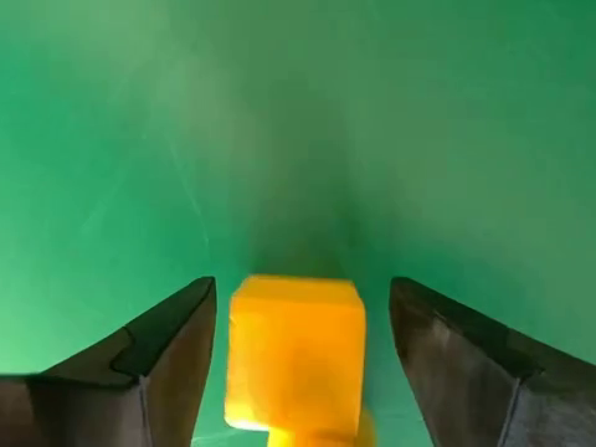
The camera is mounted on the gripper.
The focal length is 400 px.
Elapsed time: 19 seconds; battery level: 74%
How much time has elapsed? The elapsed time is 19 seconds.
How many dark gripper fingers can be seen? Two
The yellow block at (294, 352) is how far from the camera? Answer in centimetres. A rough figure will do. Digits only. 8
What's the straight distance from the yellow block at (294, 352) over to the point at (35, 170)? Answer in centimetres. A rough figure will do. Digits only. 9
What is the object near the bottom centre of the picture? A yellow-orange block
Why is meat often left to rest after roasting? Resting helps the meat keep more of its juices when it is cut.
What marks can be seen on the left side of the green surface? It has a few faint, pale, scratch-like lines.
Does the point at (405, 114) appear deeper in the image than the point at (24, 404)? Yes
